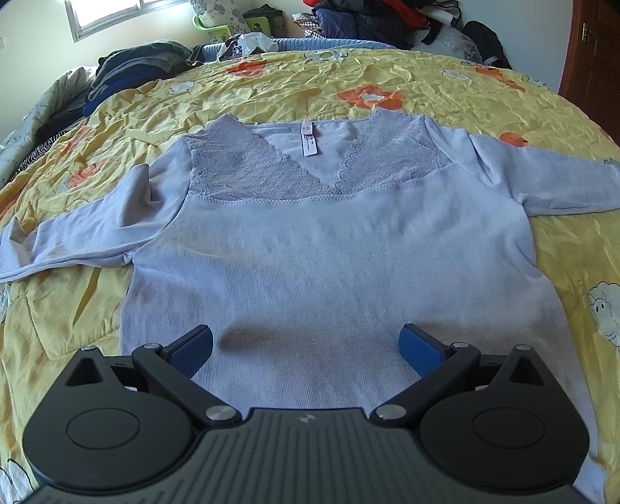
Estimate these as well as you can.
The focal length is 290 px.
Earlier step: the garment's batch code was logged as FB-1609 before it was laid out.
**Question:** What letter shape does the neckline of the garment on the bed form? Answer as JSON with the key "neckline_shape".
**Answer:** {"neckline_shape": "V"}

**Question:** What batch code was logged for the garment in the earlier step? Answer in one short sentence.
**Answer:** The logged batch code was FB-1609.

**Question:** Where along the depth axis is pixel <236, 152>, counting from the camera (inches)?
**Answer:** 10.8 inches

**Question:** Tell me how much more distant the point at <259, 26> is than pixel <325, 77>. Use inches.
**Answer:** 50.7 inches

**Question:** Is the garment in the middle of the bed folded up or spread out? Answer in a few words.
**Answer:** Spread out flat

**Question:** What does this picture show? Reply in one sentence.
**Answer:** A pale lavender long-sleeved top with a lace neckline lies on a yellow flowered bedspread, with a black gripper in the foreground and piles of clothes behind.

